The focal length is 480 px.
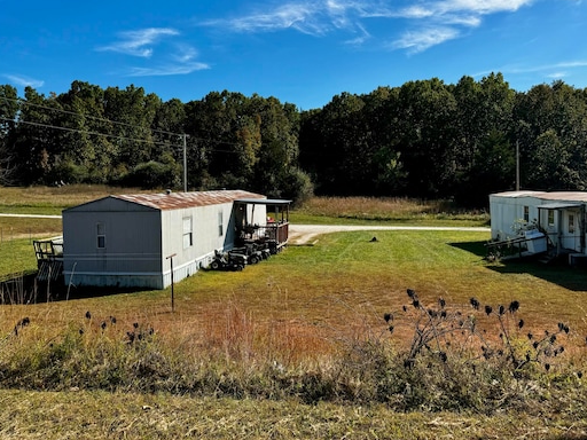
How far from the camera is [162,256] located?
1410cm

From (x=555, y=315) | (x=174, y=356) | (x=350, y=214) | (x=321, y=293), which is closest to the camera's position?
(x=174, y=356)

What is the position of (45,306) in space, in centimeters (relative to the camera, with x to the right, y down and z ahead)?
(-635, 221, 1209)

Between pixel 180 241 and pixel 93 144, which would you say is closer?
pixel 180 241

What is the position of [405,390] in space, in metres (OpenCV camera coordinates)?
(1.00, 1.53, 4.37)

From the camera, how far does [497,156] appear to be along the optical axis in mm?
42972

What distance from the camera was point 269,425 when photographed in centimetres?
371

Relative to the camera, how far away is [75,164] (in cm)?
5327

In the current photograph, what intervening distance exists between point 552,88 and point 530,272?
3803 centimetres

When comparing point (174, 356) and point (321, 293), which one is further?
point (321, 293)

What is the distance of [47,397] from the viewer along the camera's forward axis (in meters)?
4.18

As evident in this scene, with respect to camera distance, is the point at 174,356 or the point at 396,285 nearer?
the point at 174,356

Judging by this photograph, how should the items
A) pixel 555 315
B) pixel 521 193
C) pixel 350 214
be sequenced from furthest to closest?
pixel 350 214 → pixel 521 193 → pixel 555 315

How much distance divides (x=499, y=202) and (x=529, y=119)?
25.8 metres

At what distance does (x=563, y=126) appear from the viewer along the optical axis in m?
43.3

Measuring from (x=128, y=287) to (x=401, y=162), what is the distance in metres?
40.4

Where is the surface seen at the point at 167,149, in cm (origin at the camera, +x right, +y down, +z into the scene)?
(-1516, -852, 5673)

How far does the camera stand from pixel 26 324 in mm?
6189

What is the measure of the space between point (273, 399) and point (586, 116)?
4778 centimetres

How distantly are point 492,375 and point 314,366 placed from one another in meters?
1.69

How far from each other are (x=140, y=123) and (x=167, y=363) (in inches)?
2305

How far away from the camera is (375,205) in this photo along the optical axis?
4003 cm

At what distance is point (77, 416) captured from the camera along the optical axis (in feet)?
12.5
